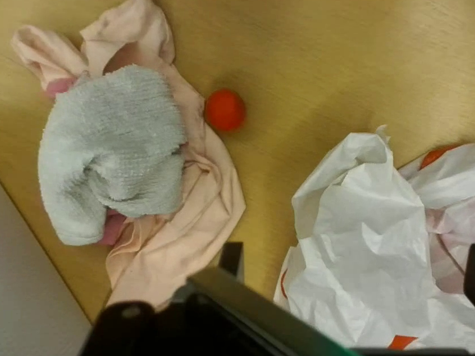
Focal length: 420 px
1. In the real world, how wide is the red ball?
Around 45 mm, I'd say.
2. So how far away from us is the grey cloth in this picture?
That's 369 mm.
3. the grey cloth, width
roughly 135 mm
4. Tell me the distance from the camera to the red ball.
About 457 mm from the camera.
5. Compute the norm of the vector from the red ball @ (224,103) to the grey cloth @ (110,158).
It's about 143 mm.
